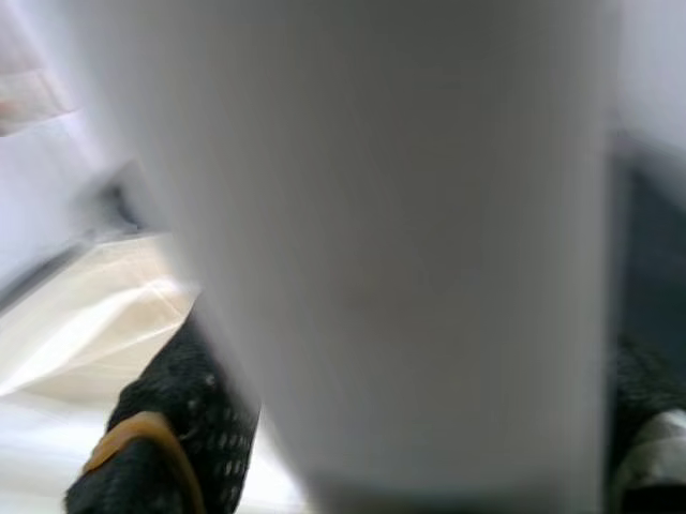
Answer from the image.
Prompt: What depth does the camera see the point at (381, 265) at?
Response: 0.051 m.

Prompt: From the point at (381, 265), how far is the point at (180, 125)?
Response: 0.030 m.

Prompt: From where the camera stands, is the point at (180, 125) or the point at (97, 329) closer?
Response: The point at (180, 125).

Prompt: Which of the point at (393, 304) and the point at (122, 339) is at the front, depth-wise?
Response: The point at (393, 304).

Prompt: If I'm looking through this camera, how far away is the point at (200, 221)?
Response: 0.060 m.

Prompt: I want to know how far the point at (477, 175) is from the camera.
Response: 0.046 m.

